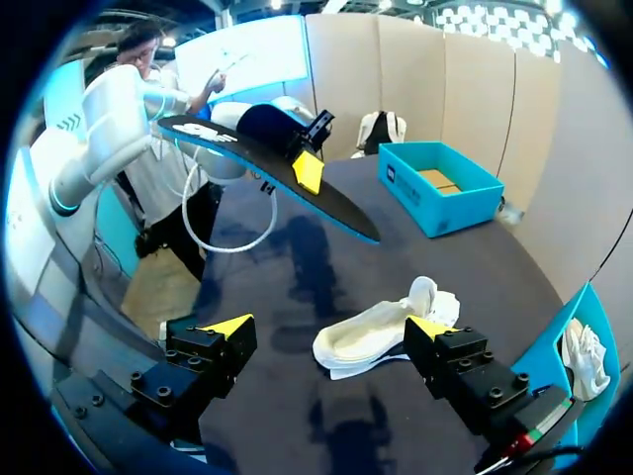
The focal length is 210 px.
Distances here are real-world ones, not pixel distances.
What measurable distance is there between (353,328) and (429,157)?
29.97 inches

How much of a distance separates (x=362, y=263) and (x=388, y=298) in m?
0.11

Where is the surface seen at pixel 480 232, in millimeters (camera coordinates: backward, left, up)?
(-529, -468, 35)

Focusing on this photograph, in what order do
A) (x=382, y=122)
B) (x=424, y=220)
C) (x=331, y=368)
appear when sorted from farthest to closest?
(x=382, y=122), (x=424, y=220), (x=331, y=368)

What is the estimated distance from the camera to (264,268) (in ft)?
1.70

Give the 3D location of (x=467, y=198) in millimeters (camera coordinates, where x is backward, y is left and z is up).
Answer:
(-457, -362, 119)

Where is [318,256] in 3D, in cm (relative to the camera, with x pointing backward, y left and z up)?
(-52.7, 2.9, -3.4)

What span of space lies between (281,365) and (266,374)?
36 millimetres

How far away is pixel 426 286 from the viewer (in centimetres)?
26.6

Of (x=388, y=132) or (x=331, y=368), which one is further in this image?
(x=388, y=132)

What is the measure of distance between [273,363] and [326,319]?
14.4cm

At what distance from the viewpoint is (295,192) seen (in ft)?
0.52

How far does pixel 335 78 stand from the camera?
57.25 inches

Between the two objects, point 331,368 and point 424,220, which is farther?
point 424,220

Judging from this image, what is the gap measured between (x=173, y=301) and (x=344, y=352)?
5.643 feet

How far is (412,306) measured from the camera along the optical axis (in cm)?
31.1

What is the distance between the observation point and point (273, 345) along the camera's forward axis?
0.37 meters

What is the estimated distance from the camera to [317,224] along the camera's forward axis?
61.6 centimetres

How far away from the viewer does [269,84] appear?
1275 mm

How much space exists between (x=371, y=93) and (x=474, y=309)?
2.00 meters

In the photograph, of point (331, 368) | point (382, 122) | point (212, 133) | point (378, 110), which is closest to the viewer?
point (212, 133)

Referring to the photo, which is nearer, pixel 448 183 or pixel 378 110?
pixel 448 183

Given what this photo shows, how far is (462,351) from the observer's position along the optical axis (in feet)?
0.20
